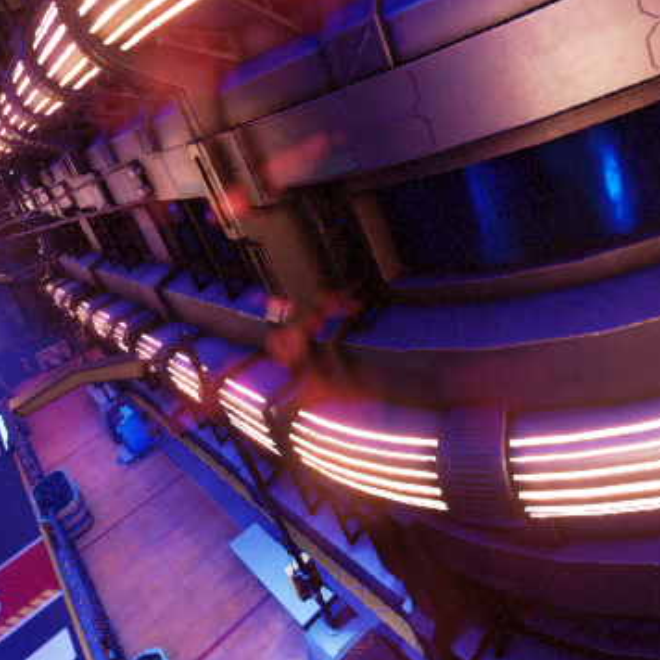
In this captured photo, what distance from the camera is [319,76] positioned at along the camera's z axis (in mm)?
4494

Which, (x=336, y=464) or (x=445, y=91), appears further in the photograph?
(x=336, y=464)

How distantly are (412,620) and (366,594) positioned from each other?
2008 mm

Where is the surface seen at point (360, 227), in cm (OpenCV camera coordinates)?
(27, -101, 568)

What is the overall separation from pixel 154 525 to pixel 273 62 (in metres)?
11.8

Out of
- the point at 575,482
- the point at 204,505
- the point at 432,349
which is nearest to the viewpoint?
the point at 575,482

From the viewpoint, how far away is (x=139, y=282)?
1085cm

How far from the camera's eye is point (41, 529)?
15553 mm

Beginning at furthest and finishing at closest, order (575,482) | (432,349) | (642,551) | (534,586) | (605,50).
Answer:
(534,586)
(642,551)
(432,349)
(575,482)
(605,50)

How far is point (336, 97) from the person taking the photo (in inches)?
171

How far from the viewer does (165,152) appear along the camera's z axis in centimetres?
677

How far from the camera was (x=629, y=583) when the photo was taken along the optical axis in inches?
235

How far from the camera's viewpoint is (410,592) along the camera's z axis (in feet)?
26.9

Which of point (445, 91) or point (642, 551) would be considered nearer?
point (445, 91)

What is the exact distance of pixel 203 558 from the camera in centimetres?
1226

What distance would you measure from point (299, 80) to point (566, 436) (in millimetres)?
3445

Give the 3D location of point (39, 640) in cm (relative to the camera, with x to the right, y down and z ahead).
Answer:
(-594, 622, 1215)

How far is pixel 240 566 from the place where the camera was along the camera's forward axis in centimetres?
1174

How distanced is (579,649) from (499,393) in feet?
13.3

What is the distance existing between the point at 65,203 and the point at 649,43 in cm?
1210

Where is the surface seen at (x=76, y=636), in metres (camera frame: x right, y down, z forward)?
(-5.05, 5.97, 11.90)

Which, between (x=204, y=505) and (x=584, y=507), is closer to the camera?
(x=584, y=507)

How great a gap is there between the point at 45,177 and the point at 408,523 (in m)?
11.1
